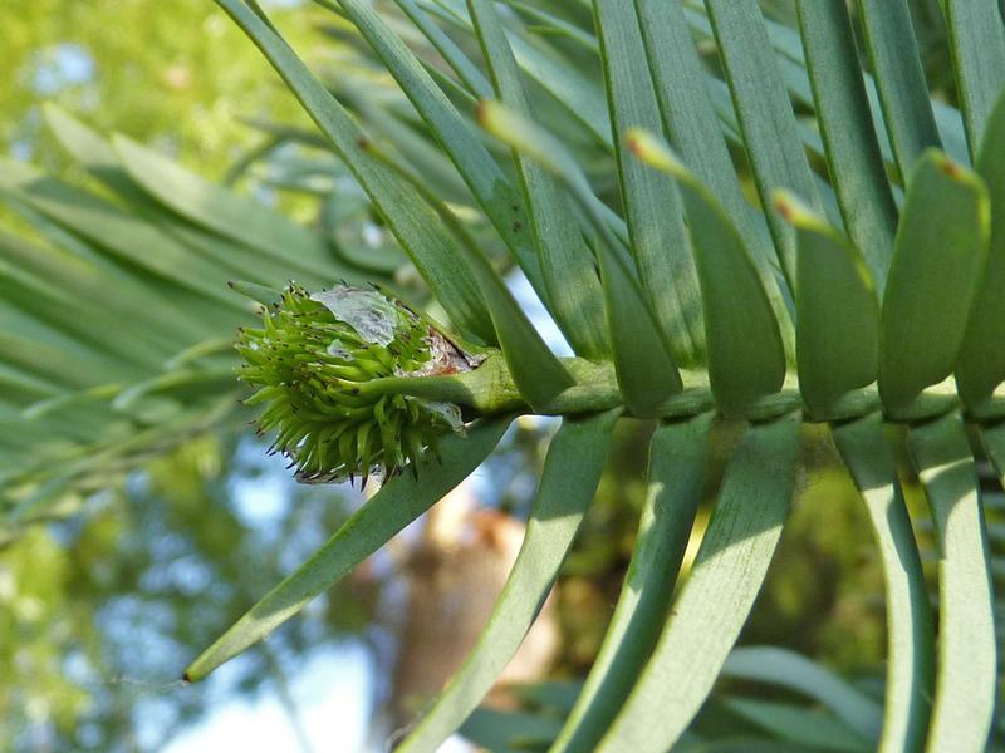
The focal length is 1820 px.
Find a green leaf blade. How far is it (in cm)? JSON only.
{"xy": [356, 541], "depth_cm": 19.7}
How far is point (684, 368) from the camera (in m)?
0.21
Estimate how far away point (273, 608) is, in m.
0.19
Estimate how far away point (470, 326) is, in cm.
21.2
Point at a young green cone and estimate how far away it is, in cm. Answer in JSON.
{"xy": [338, 374], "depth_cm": 20.3}
